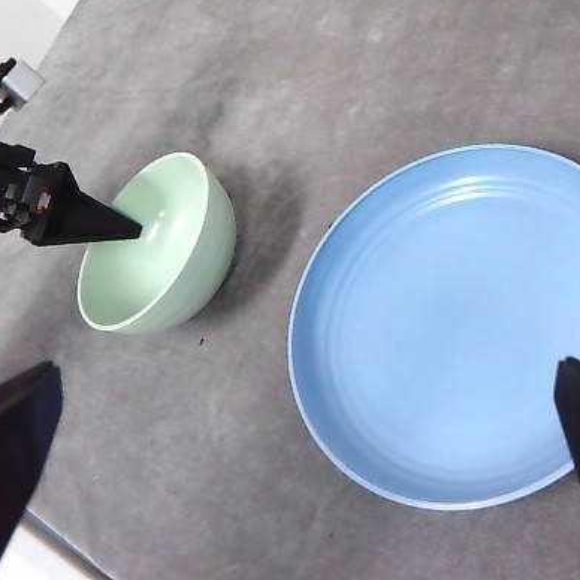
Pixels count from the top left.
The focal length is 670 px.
> Which way should the camera pan to bring the blue plate at column 491, row 262 to the middle of the frame: right or left?
Right
> Does the part of the green bowl at column 141, row 284 fall inside the left half of the frame?
Yes
